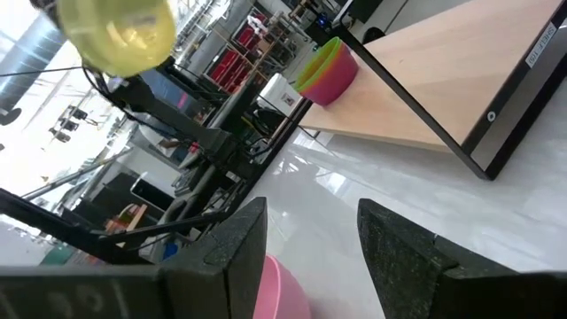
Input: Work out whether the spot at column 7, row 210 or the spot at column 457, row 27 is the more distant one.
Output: the spot at column 7, row 210
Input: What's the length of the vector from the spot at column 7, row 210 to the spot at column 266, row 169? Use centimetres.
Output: 56 cm
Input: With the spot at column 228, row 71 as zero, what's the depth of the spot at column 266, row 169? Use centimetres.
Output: -345 cm
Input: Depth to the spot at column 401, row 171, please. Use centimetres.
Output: 34 cm
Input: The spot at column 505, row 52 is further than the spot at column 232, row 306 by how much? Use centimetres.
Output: 18 cm
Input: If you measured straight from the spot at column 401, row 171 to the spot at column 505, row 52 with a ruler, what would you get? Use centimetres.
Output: 15 cm
